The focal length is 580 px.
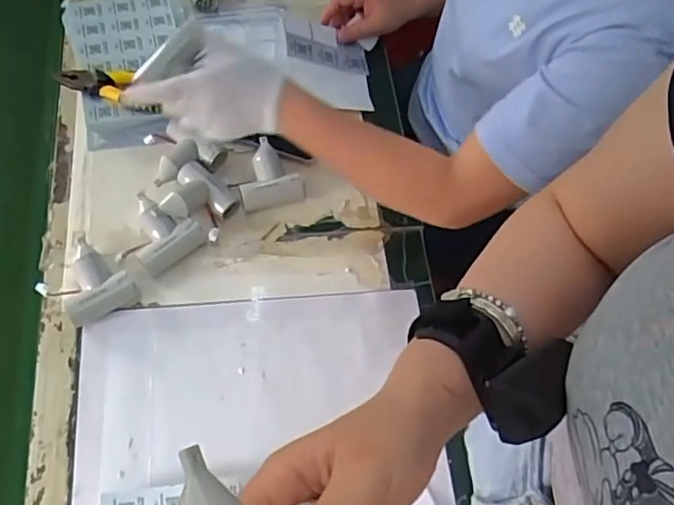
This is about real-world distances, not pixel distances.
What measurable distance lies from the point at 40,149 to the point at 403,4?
52.8 centimetres

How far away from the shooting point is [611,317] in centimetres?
27.7

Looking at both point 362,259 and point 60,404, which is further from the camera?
point 362,259

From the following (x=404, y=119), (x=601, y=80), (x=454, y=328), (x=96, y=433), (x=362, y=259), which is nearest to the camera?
(x=454, y=328)

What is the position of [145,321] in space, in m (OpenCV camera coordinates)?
(-0.213, 0.077, 0.638)

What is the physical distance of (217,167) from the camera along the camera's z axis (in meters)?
0.71

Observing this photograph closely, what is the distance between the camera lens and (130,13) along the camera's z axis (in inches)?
30.31

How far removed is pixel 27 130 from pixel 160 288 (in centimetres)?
28.4

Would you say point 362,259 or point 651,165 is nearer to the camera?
point 651,165

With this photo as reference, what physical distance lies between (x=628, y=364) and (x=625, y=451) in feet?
0.12

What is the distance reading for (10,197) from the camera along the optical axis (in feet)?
2.25

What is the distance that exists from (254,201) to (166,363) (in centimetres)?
21.3

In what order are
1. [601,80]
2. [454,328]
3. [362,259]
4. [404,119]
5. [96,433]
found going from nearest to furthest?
[454,328]
[601,80]
[96,433]
[362,259]
[404,119]

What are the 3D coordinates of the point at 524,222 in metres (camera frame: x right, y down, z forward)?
(0.123, -0.020, 0.392)

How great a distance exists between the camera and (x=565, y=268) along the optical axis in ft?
1.22

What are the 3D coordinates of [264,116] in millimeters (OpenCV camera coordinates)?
(-76, -143, 609)

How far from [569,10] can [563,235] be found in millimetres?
295

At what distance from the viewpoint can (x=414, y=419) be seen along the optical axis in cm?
27.9

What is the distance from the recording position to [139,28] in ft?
2.50

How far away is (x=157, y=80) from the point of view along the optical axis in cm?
57.2

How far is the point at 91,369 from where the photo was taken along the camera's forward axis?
60.8 cm

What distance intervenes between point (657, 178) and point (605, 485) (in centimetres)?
18.0
